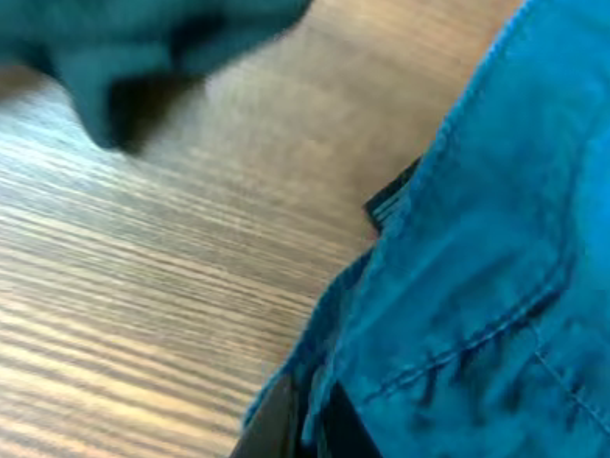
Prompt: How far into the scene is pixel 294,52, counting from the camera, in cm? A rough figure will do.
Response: 15 cm.

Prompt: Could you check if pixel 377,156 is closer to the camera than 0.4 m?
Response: Yes.

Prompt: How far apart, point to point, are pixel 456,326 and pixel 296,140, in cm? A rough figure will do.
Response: 8 cm.

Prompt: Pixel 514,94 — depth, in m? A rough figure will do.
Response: 0.16 m.

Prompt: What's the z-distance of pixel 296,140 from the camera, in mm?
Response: 160 mm.

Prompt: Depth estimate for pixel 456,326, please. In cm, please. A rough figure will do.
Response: 17 cm.

